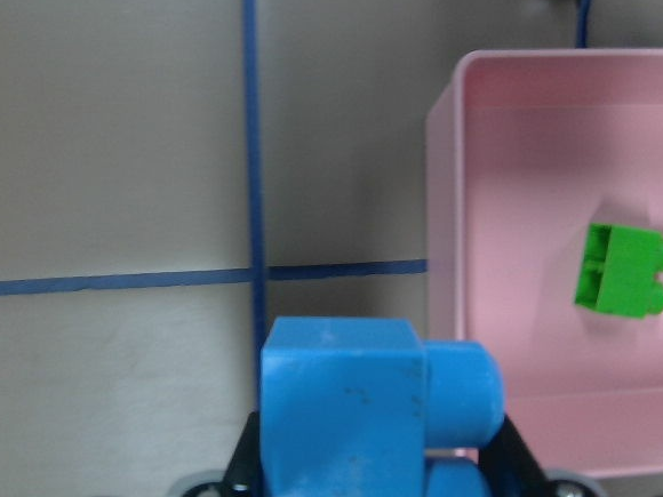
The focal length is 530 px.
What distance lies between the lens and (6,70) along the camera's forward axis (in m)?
0.372

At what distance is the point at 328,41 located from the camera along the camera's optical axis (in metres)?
0.385

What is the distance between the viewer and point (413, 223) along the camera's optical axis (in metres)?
0.395

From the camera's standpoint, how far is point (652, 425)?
35.4cm

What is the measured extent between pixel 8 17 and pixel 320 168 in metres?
0.241

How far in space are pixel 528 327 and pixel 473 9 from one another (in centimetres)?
24.2

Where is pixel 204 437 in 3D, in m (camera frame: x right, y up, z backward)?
(-0.094, -0.140, -0.395)

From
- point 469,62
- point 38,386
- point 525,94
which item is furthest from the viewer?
point 38,386

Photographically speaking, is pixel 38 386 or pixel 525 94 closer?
pixel 525 94

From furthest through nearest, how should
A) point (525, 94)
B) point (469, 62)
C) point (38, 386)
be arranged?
point (38, 386), point (525, 94), point (469, 62)

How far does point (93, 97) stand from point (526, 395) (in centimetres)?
38.8

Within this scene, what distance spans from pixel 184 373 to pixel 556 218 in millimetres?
301

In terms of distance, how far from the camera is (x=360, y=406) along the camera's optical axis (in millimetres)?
117

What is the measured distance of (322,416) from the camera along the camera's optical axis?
11.8 centimetres

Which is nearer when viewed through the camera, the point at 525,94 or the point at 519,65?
the point at 519,65

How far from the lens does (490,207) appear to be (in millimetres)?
395

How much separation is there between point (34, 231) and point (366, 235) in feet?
0.777

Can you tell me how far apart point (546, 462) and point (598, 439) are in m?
0.053

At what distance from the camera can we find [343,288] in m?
0.395

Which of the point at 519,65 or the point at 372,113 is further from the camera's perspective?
the point at 372,113

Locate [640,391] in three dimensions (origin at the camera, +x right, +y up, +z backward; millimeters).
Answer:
(242, -112, -410)

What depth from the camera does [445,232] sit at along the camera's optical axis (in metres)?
0.327

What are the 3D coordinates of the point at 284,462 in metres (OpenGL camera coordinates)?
(-0.011, -0.049, -0.122)
